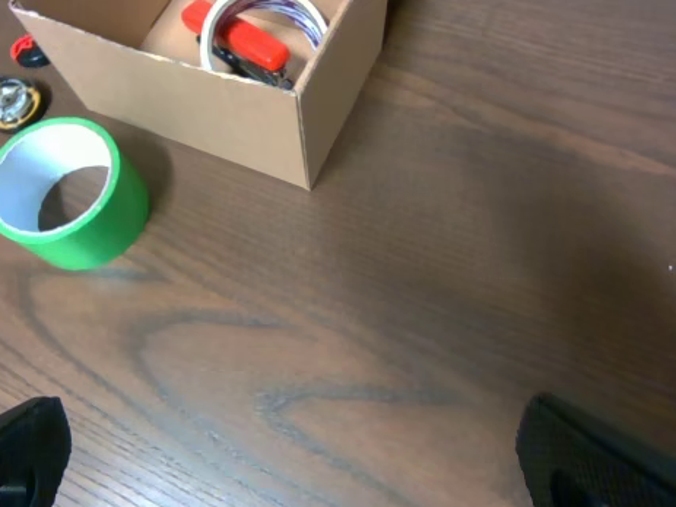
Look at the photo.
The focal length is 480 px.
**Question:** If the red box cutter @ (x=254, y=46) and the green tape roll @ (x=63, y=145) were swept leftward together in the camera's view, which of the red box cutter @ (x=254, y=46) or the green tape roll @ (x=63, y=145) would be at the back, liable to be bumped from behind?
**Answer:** the red box cutter

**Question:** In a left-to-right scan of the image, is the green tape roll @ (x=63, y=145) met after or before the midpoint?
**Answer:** before

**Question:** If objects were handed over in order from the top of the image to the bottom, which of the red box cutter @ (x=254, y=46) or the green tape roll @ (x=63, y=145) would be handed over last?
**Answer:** the green tape roll

